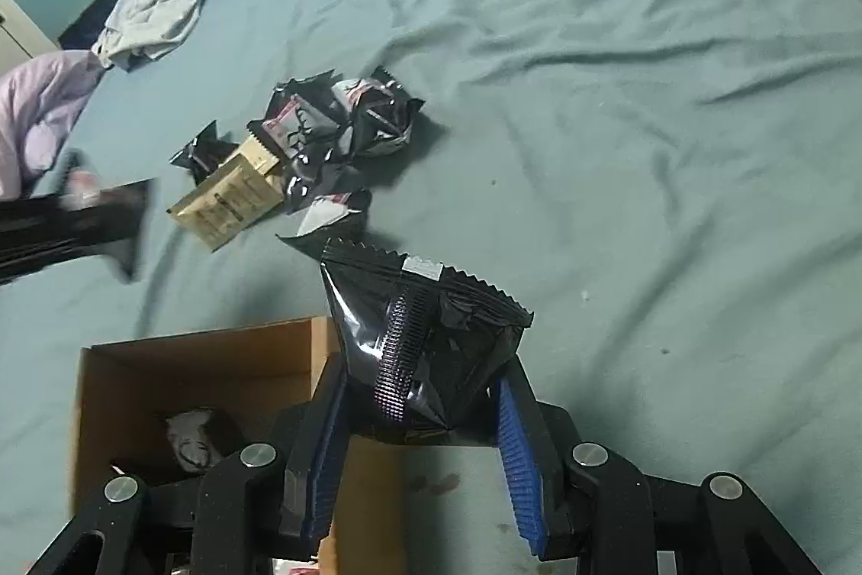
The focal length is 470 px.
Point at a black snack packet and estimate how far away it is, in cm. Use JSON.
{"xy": [422, 331], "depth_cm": 10.6}
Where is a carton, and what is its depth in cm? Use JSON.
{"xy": [365, 531], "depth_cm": 16.2}
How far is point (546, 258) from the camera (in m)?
0.242
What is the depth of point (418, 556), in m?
0.194
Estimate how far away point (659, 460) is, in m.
0.176
